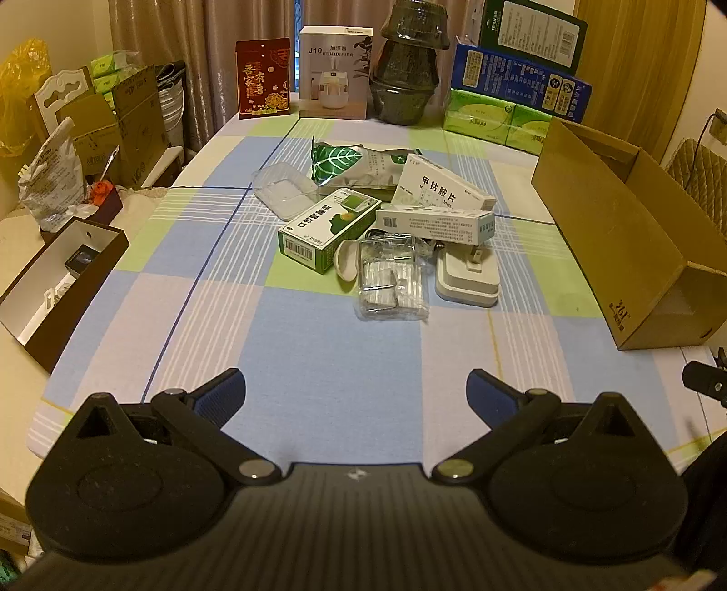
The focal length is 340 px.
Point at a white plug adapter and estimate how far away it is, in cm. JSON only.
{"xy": [468, 275], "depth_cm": 30.4}
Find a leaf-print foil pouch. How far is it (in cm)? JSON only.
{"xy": [350, 166], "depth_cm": 39.0}
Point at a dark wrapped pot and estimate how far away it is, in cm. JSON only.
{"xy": [407, 68], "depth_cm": 51.2}
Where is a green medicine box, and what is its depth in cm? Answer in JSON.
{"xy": [325, 229], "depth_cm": 33.1}
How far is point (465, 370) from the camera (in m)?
0.267
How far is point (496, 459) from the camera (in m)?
0.061
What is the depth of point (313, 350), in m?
0.272
